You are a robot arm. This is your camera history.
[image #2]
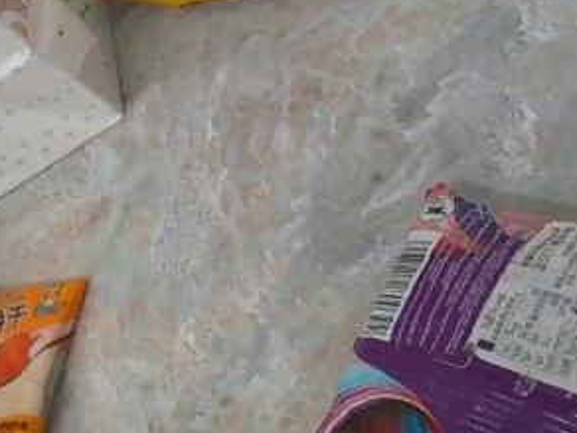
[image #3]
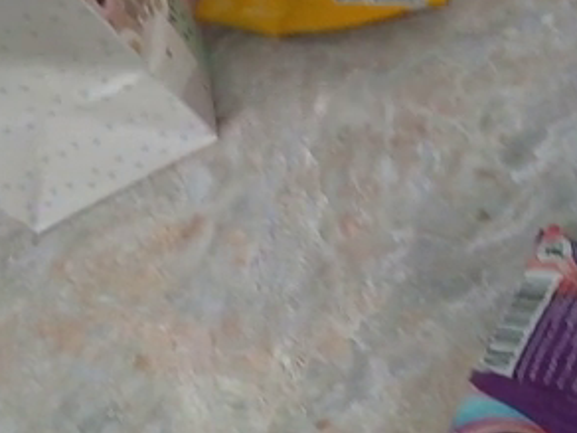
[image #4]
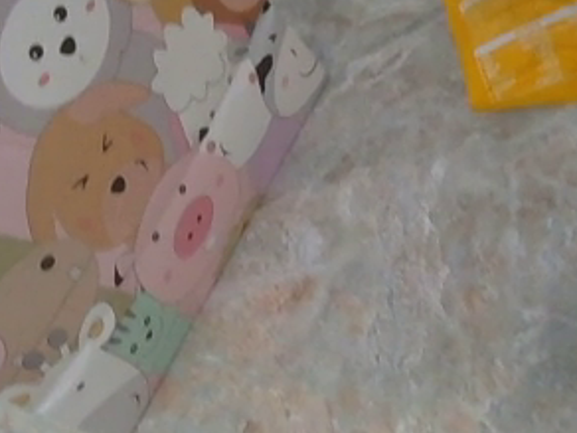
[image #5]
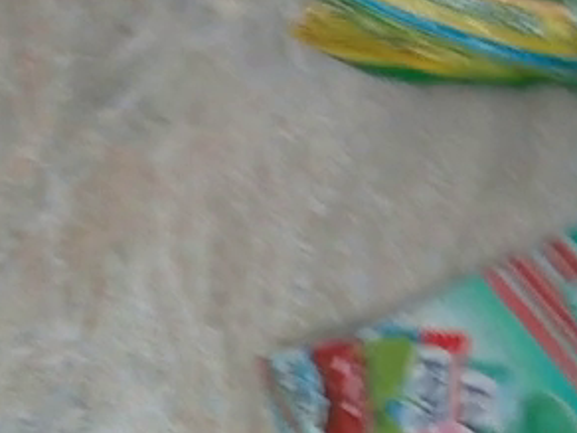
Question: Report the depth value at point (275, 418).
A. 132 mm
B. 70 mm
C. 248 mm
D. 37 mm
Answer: C.

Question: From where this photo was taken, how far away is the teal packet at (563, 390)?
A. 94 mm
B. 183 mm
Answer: B.

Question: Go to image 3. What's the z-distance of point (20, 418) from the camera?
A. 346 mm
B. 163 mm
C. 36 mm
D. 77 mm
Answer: A.

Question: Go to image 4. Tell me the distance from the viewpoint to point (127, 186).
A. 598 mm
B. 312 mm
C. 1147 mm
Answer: B.

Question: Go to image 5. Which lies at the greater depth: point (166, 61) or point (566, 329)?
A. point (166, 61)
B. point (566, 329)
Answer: A.

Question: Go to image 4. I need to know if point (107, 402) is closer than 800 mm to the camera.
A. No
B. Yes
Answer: B.

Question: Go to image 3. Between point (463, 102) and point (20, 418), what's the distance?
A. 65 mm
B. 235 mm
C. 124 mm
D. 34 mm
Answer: B.

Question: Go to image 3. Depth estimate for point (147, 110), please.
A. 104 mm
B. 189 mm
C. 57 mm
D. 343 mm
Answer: D.

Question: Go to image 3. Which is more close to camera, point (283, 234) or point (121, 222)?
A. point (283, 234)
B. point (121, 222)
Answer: A.

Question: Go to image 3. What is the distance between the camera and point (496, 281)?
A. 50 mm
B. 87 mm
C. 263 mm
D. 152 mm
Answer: C.

